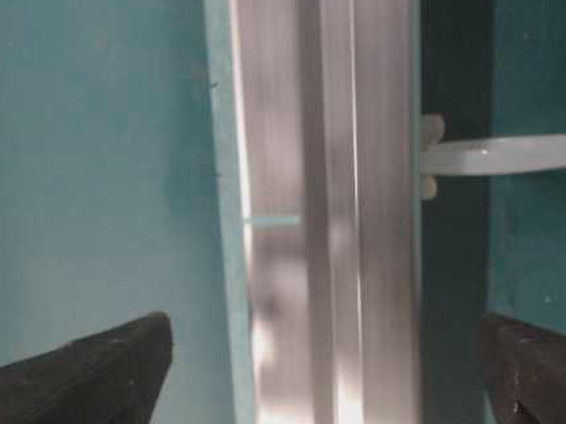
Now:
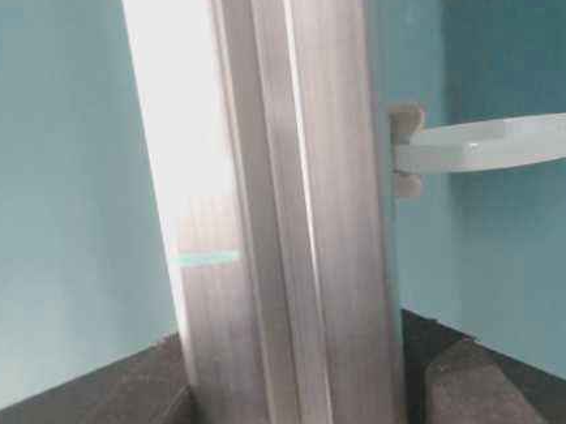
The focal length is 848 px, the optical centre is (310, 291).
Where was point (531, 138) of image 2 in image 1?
moved
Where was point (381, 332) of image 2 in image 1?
moved
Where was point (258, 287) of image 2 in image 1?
moved
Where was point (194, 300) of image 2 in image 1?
moved
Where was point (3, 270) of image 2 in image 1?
out of view
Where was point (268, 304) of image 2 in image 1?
moved
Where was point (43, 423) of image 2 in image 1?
on the gripper
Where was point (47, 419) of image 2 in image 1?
on the gripper
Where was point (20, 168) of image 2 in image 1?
out of view
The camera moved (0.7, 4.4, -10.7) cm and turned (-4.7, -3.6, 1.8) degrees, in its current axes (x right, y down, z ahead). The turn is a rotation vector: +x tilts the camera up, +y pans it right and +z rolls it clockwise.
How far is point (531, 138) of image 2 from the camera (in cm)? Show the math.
Same point in image 1: it moved, so can't triangulate
Depth by eye ~ 16.1 cm
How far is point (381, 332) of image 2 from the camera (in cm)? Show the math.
Same point in image 1: it moved, so can't triangulate
Depth by eye ~ 12.3 cm
